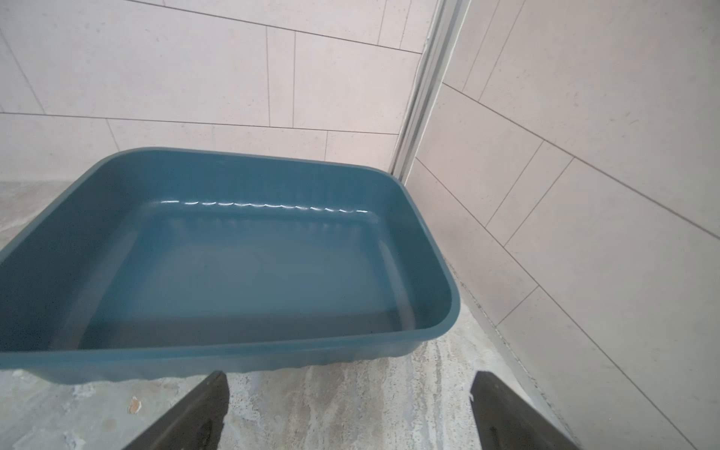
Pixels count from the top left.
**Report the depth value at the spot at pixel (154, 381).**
0.203 m

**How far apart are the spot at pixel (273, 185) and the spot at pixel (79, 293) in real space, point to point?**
0.223 m

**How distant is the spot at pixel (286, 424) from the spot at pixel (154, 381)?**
0.111 m

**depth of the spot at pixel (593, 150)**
0.244 m

